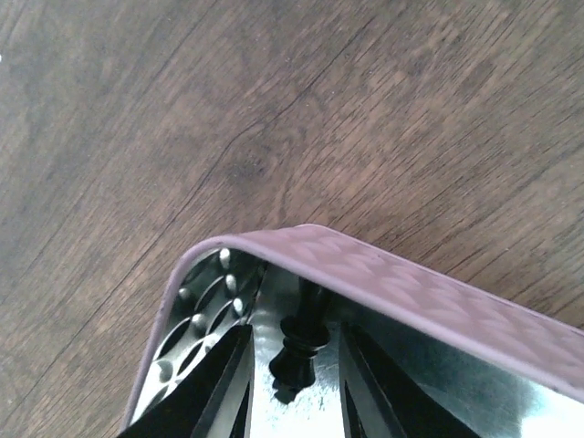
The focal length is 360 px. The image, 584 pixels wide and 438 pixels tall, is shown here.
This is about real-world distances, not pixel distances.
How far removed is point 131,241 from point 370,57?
0.106 m

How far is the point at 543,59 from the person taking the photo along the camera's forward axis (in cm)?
8.6

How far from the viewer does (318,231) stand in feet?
0.316

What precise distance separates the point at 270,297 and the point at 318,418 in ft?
0.128

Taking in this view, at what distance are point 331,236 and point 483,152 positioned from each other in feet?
0.146

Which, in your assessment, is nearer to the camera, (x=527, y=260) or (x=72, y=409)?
(x=527, y=260)

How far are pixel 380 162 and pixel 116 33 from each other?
11.4 cm

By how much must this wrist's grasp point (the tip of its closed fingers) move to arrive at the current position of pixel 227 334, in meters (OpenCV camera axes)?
(-0.017, -0.007, -0.010)

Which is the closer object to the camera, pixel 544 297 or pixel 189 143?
pixel 544 297

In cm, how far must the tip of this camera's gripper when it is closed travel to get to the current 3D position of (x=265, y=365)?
2.4

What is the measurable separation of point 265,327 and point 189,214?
47 millimetres

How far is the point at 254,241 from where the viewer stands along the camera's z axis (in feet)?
0.201

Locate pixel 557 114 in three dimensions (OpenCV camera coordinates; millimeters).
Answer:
(64, -25, 85)

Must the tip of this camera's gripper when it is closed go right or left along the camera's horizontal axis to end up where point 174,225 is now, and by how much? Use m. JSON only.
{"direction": "left", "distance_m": 0.043}

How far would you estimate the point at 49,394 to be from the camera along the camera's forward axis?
0.154m

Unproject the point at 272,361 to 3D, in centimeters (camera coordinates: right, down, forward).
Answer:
(-0.5, 3.9, 9.7)

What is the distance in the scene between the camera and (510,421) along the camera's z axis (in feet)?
0.290

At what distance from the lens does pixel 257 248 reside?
0.060 metres

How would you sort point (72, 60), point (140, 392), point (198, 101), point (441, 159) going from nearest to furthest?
point (140, 392) → point (441, 159) → point (198, 101) → point (72, 60)

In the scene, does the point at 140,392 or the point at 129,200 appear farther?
the point at 129,200

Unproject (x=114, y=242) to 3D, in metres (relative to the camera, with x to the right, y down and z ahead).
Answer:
(-0.069, 0.009, 0.139)

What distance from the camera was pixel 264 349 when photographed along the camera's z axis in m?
0.113

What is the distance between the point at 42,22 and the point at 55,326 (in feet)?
0.432

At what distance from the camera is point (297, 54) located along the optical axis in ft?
0.358

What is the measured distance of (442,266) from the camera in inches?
3.73

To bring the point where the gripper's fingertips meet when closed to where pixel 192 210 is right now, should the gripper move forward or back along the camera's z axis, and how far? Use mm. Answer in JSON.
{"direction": "forward", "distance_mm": 29}

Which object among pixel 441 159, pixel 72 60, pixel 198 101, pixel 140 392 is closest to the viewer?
pixel 140 392
